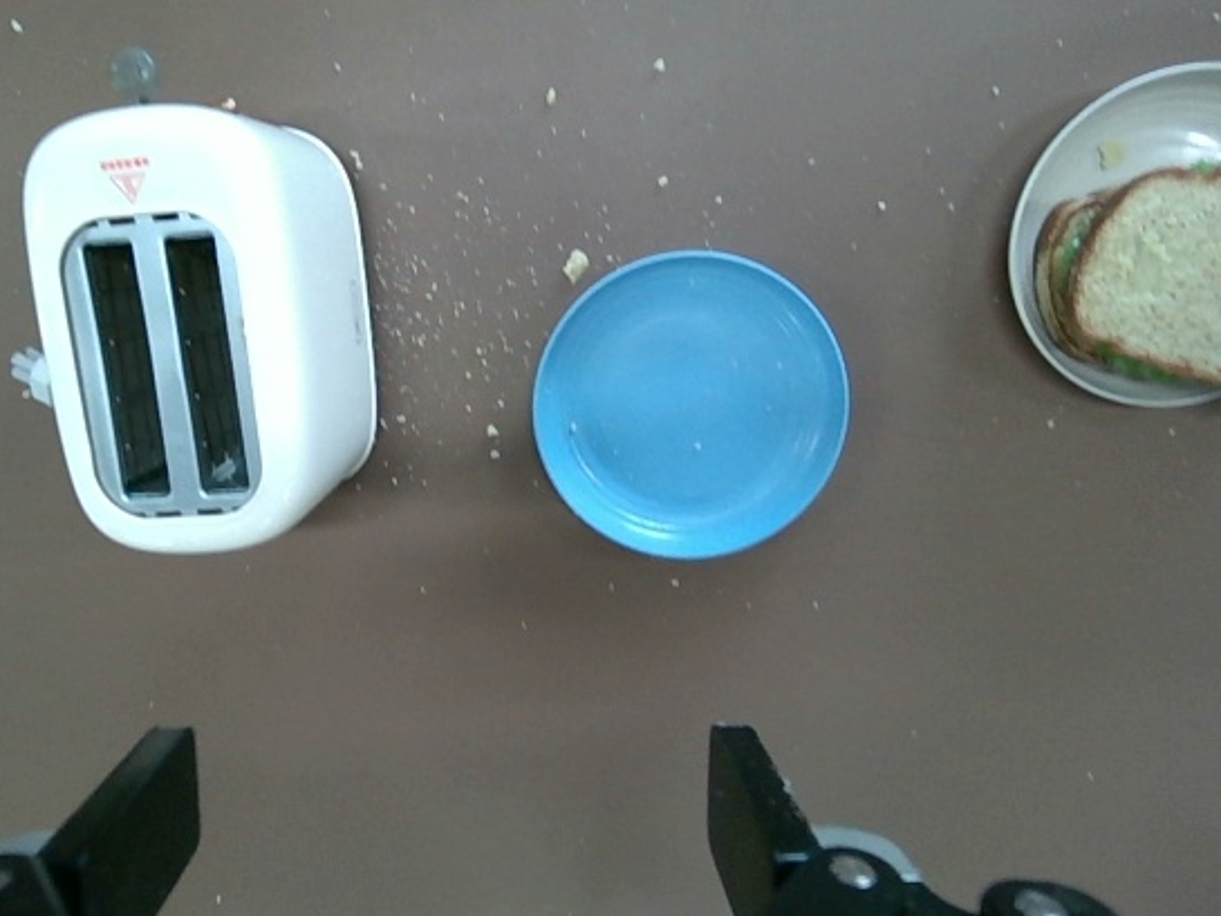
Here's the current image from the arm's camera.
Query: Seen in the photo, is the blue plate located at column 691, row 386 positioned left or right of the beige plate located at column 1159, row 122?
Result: left
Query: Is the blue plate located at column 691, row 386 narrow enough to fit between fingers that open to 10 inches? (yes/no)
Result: yes
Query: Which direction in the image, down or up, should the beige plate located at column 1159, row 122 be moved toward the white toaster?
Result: down
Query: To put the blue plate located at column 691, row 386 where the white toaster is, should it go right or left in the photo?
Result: left
